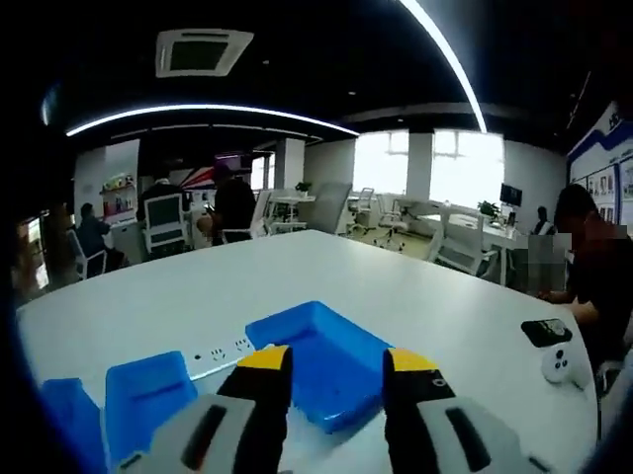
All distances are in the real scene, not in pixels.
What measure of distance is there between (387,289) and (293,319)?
0.26 meters

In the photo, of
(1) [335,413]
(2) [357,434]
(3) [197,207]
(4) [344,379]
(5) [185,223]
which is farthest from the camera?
(3) [197,207]

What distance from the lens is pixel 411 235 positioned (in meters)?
4.38

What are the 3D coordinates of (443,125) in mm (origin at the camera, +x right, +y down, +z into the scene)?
(2370, -2818, 3357)

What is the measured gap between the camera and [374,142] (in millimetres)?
4448

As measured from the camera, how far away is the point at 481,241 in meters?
1.41

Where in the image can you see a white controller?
(564, 365)

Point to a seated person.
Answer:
(598, 276)

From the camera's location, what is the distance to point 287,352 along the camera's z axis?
0.10 meters

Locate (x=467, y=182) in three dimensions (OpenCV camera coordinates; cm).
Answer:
(278.2, -155.6, 347.5)

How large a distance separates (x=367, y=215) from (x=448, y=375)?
432.9 cm

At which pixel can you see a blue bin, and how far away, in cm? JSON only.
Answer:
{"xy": [321, 360], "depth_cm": 26.4}

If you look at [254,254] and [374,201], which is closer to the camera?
[254,254]

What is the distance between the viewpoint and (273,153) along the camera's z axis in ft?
16.99

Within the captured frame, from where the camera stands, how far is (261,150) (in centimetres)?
524.4

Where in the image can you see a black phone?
[547, 332]

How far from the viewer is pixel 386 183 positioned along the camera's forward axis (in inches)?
178.46

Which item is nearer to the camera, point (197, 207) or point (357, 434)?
point (357, 434)

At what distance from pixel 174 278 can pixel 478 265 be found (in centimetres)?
193.4

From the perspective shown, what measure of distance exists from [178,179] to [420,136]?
224.53 inches

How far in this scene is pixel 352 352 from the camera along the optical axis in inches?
10.58
